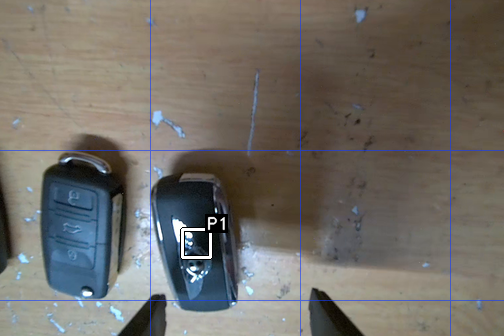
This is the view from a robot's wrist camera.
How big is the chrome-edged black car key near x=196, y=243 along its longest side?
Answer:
Estimated 6.3 cm.
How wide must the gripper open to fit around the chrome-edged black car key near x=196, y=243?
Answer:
Approximately 3.2 cm.
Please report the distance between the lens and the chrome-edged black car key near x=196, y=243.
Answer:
Estimated at 9.2 cm.
